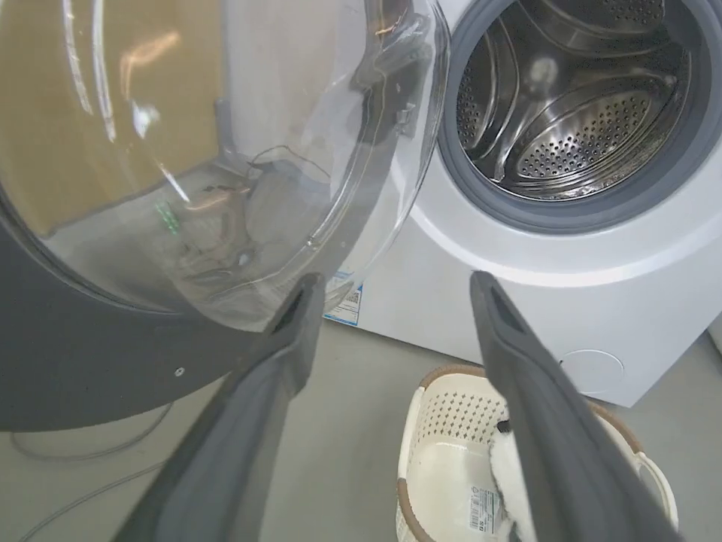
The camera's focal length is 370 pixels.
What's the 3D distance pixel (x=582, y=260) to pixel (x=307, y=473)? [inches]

Around 19.7 in.

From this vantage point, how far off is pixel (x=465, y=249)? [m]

0.558 m, roughly.

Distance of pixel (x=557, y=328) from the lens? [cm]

About 56.7 cm.

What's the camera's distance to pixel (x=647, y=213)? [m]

That's 0.443 m.

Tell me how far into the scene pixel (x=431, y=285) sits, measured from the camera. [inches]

The camera is 23.7 in from pixel (x=431, y=285).

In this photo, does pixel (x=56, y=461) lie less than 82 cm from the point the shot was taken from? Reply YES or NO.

YES

